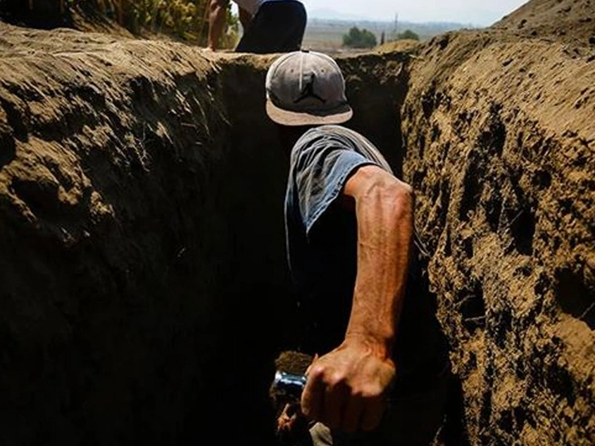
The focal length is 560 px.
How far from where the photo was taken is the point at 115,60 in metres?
3.32

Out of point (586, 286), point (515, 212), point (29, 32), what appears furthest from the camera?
point (29, 32)

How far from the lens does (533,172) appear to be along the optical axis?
6.98ft

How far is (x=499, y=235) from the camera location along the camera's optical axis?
2.53m

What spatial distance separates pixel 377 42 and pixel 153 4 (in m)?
67.2

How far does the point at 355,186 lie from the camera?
172 centimetres

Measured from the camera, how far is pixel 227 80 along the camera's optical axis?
5.27m

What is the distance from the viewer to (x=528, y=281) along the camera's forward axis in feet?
7.02

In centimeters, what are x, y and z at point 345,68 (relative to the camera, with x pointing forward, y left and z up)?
(607, -53, 169)

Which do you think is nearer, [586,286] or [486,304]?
[586,286]

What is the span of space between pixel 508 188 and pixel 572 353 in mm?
983

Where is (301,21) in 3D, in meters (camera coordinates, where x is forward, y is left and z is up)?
(6.48, -0.05, 2.35)

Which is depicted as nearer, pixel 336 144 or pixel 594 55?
pixel 336 144

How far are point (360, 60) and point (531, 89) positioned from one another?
3764mm

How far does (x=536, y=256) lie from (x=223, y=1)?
5.07m

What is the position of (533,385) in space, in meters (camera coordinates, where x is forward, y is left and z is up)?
(1.98, -0.85, -0.59)

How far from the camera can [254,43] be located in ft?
20.7

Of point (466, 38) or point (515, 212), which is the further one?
point (466, 38)

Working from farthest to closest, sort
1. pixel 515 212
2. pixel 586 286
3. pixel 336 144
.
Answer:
1. pixel 515 212
2. pixel 336 144
3. pixel 586 286

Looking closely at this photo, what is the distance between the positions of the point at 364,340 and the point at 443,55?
4.00m

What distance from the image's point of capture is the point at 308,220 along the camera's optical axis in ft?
6.32

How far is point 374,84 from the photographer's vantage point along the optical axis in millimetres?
6020

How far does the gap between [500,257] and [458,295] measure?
690 millimetres
